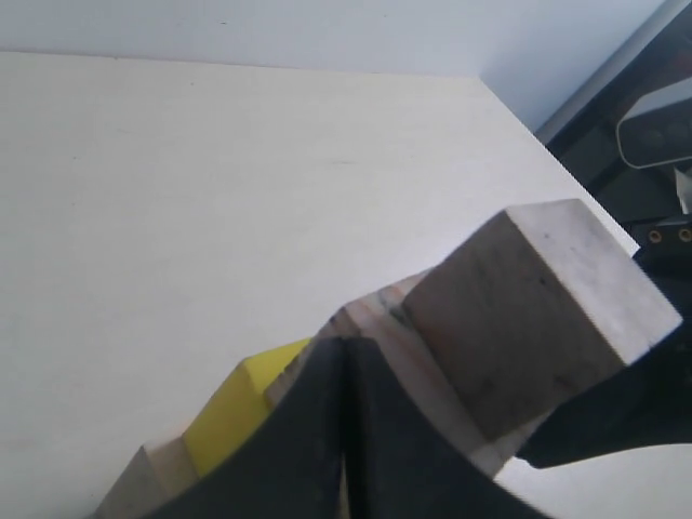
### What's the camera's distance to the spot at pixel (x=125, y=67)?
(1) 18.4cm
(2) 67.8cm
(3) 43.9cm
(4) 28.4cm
(3) 43.9cm

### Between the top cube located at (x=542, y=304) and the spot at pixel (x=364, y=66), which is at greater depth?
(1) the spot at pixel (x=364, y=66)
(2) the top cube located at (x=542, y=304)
(1) the spot at pixel (x=364, y=66)

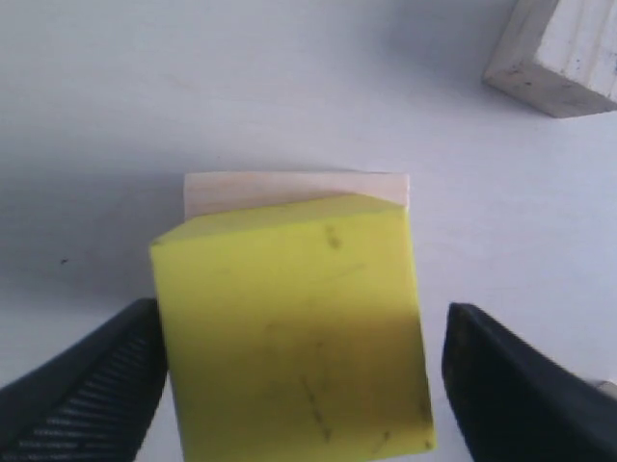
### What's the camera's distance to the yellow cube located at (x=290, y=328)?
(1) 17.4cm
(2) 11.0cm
(2) 11.0cm

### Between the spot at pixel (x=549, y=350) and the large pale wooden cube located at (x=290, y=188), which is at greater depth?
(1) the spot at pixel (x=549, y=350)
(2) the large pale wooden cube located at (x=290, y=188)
(1) the spot at pixel (x=549, y=350)

